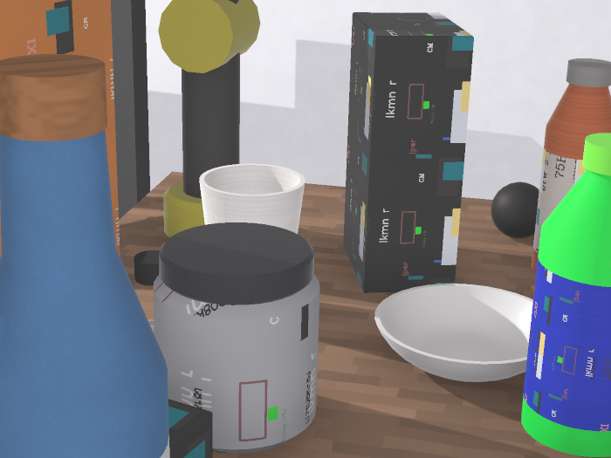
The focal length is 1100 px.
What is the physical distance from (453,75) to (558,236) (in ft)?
0.629

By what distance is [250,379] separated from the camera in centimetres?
52.4

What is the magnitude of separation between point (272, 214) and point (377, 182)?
8.6 cm

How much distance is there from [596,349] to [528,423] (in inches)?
2.48

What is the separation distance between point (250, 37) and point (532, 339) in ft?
1.097

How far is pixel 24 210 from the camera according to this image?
29.5cm

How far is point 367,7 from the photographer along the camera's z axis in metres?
2.790

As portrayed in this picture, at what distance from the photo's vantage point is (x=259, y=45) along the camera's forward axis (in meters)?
2.847

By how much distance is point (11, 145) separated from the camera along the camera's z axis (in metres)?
0.292

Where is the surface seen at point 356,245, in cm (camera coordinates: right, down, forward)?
(3.5, 1.1, 75.8)

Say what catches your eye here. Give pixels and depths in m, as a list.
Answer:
- bottle (594, 307): 0.522 m
- box (406, 148): 0.702 m
- jar (240, 330): 0.514 m
- bowl (458, 330): 0.672 m

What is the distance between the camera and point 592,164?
0.521m

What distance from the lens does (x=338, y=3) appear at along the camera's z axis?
9.165 ft

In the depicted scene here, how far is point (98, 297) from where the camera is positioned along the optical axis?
1.001ft

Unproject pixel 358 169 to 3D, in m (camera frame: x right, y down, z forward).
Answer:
(0.036, -0.040, 0.745)
